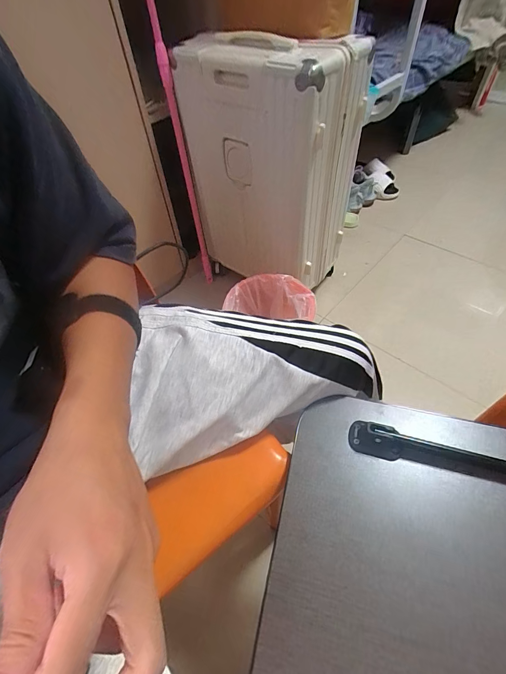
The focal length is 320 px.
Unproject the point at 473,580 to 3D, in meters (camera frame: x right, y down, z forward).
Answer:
(0.209, 0.231, 0.308)

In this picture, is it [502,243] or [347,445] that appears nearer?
[347,445]

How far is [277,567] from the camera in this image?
0.32m

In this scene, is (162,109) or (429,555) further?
(162,109)

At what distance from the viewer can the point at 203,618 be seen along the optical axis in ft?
1.98

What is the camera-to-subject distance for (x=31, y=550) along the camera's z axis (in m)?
0.15

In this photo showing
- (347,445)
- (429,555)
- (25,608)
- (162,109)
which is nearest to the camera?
(25,608)

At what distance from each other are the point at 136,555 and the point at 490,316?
1.56 meters

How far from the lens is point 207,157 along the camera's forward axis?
926mm

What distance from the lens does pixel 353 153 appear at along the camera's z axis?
83.6 cm

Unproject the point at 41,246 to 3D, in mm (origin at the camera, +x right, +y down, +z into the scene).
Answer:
(-161, -69, 247)

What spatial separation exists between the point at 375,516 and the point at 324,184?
0.80 metres

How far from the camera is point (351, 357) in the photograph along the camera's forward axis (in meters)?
0.42

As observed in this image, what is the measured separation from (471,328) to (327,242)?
0.81 meters

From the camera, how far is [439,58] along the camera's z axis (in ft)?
5.75

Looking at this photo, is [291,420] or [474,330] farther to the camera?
[474,330]

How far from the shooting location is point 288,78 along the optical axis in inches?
25.42

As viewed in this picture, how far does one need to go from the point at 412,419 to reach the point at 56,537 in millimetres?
384

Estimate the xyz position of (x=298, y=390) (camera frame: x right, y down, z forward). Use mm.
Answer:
(55, 64, 388)

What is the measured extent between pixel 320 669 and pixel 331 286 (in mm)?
1046

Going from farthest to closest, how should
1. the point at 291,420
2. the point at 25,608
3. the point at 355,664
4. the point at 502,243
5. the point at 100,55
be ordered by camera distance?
the point at 502,243 → the point at 100,55 → the point at 291,420 → the point at 355,664 → the point at 25,608

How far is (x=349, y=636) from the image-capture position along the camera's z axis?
28.2 cm

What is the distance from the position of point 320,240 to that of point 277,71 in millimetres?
452
